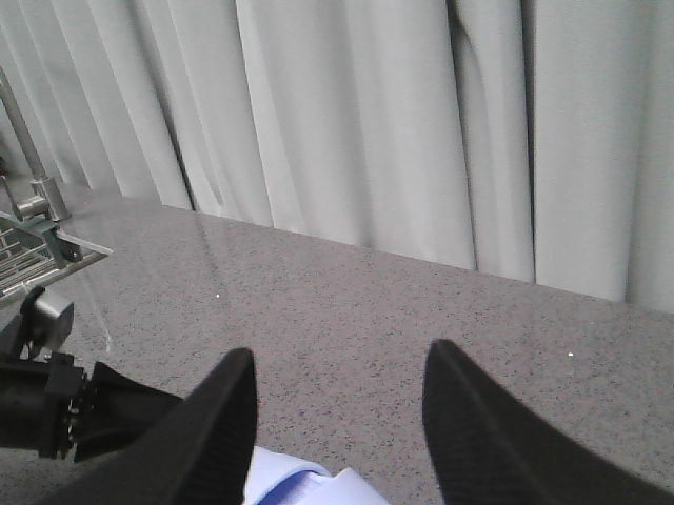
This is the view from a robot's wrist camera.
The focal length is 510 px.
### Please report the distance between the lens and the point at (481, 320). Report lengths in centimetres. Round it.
56 centimetres

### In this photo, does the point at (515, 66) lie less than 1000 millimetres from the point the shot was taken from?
Yes

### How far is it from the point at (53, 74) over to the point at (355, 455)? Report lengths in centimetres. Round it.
106 centimetres

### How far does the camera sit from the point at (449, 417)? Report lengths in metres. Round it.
0.09 metres

